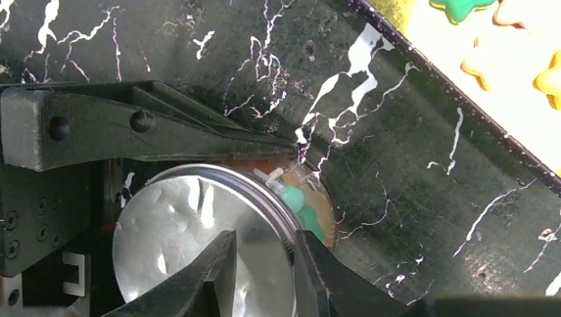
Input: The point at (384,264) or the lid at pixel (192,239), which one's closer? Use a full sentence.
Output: Weighing the lid at pixel (192,239) against the point at (384,264) for camera distance, the nearer is the lid at pixel (192,239).
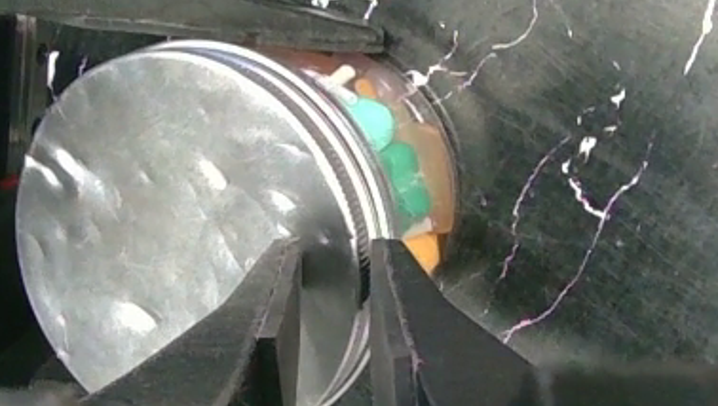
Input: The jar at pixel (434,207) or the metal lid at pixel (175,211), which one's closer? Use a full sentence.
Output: Weighing the metal lid at pixel (175,211) against the jar at pixel (434,207) for camera distance, the nearer is the metal lid.
